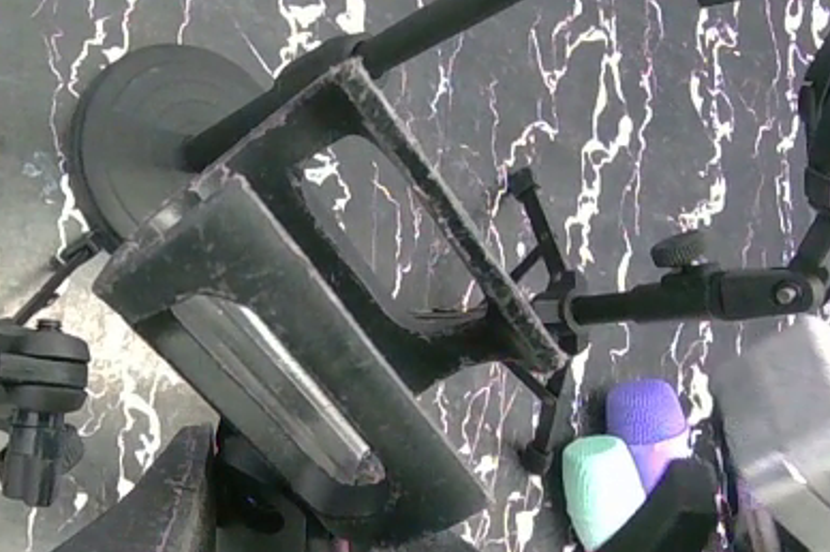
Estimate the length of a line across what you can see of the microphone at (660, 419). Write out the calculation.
Real size ≈ 3.9 cm
Edges: (626, 441), (681, 407)
Size in pixels = sqrt((681 - 626)^2 + (441 - 407)^2) = 65 px
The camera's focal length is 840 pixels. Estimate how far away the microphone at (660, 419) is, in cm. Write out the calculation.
Distance from the camera = focal length * real size / size in pixels = 840 * 3.9 / 65 = 50.4 cm
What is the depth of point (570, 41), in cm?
53.5
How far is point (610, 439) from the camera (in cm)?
49.6
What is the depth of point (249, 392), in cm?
10.3
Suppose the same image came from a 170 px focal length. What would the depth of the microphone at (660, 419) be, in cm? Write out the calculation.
Distance from the camera = focal length * real size / size in pixels = 170 * 3.9 / 65 = 10.2 cm
